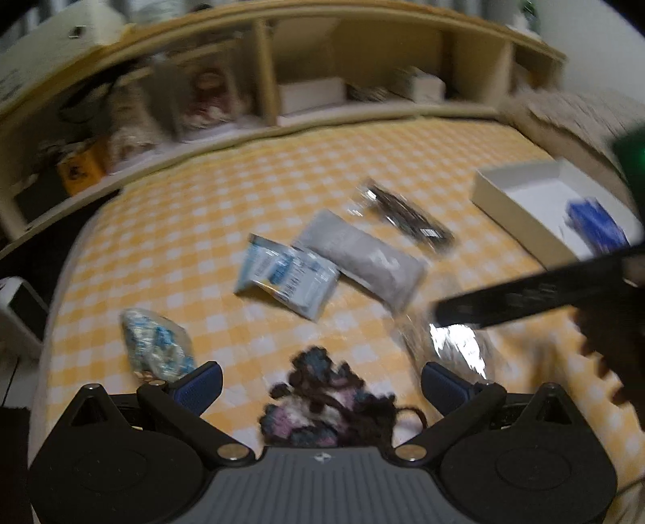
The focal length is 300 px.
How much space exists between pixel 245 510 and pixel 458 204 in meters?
0.45

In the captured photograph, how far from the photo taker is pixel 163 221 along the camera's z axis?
385mm

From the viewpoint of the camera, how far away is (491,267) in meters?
0.32

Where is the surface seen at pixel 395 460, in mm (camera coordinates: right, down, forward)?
(16, 37, 59)

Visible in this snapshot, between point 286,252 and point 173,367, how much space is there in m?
0.17

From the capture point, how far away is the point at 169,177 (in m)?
0.48

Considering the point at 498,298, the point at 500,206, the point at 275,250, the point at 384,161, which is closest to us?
the point at 498,298

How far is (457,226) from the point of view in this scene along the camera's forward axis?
0.37 meters

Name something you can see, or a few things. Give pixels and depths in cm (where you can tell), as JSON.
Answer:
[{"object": "blue pack", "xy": [597, 228]}, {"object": "yellow checked cloth", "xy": [226, 210], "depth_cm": 39.4}, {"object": "small blue flowered pouch", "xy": [155, 349], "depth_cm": 19.6}, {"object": "grey pack", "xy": [363, 258], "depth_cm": 30.5}]

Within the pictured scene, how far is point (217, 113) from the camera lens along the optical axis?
1.750 feet

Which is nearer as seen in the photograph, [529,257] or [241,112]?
[529,257]

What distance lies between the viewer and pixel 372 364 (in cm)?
25.1

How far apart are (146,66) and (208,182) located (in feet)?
1.14

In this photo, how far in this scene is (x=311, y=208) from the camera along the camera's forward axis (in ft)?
1.28

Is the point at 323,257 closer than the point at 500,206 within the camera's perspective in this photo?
Yes

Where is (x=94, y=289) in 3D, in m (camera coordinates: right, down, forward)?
(-0.283, -0.006, 0.298)

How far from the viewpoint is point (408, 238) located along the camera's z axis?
1.167 feet

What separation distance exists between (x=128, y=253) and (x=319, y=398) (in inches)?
12.93
